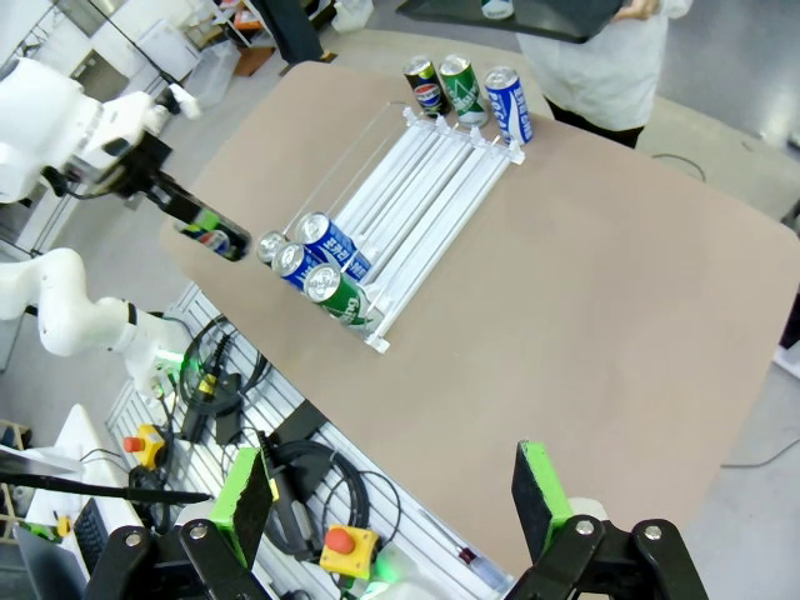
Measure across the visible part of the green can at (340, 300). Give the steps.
Physical size ≈ 4.9 cm
Edges: (331, 313), (355, 283)
Apparent size = √((355 - 331)² + (313 - 283)²) = 38 px
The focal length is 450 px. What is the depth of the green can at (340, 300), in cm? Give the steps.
Depth = focal length × physical size / apparent size = 450 × 4.9 / 38 = 58.0 cm
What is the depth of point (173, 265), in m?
2.482
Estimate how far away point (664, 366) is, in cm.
49.3
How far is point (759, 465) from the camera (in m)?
1.039
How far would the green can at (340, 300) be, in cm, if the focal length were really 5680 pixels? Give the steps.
Depth = focal length × physical size / apparent size = 5680 × 4.9 / 38 = 732.4 cm
